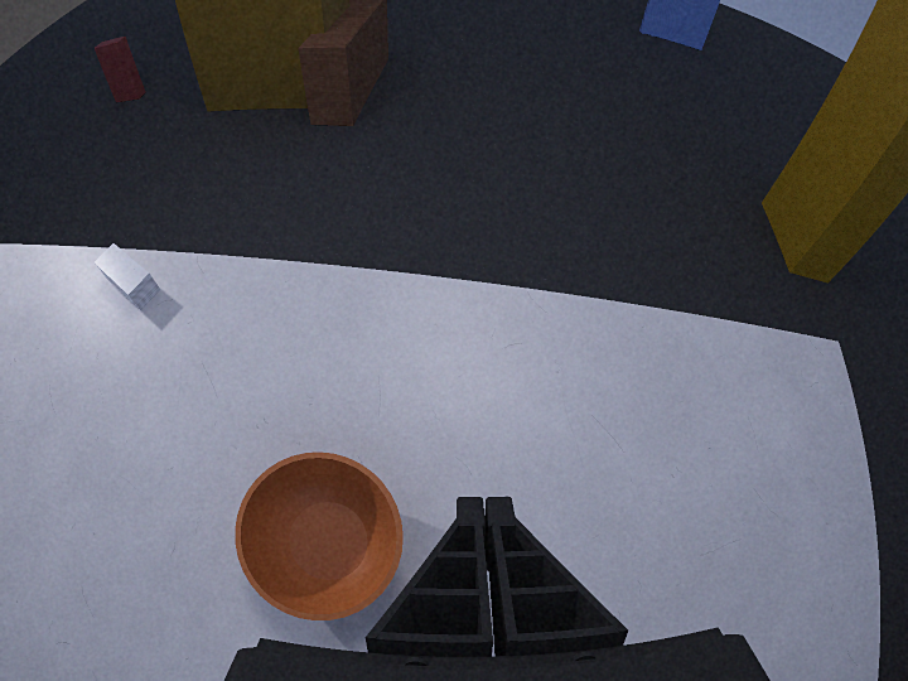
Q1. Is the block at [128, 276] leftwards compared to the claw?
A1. yes

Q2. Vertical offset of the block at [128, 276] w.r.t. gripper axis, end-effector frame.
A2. 0.071 m up

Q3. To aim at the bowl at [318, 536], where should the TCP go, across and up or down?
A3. 0.081 m to the left, 0.059 m down

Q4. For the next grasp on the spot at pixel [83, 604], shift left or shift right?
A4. left

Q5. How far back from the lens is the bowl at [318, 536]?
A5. ~0.220 m

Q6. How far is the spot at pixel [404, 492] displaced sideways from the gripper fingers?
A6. 0.037 m to the left

